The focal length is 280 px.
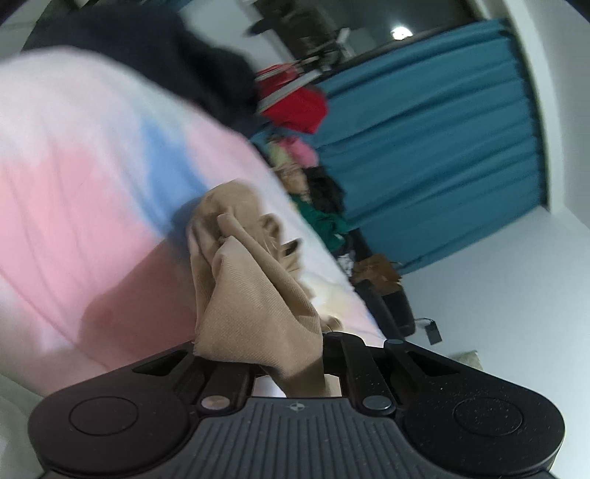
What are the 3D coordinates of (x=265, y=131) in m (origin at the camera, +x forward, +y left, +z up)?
(1.402, 0.167, 0.674)

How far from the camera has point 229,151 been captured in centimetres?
53.6

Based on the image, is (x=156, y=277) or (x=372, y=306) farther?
(x=372, y=306)

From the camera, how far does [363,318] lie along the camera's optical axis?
88.4cm

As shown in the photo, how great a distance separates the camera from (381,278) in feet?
6.088

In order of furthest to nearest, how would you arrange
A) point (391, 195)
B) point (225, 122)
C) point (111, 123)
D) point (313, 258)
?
point (391, 195), point (313, 258), point (225, 122), point (111, 123)

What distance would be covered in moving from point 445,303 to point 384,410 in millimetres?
2177

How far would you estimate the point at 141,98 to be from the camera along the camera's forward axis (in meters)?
0.319

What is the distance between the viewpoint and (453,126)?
4.868 feet

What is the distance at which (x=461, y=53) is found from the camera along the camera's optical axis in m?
1.161

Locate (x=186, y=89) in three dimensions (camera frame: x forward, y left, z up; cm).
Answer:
(41.6, 20.3, 30.6)

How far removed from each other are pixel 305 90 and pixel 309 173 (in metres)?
0.476

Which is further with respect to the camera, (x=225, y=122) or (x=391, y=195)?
(x=391, y=195)

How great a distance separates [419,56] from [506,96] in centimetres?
74.7

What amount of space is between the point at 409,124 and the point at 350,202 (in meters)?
0.684

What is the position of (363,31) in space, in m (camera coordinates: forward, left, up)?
(1.402, -0.468, 1.551)

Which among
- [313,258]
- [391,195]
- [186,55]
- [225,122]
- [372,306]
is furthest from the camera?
[391,195]

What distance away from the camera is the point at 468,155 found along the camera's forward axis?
1614 mm

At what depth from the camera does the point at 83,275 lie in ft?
0.632

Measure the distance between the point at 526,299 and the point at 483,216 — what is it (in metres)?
0.818

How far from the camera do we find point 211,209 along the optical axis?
1.012 feet

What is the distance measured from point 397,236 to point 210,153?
74.05 inches

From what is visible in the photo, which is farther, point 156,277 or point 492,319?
point 492,319
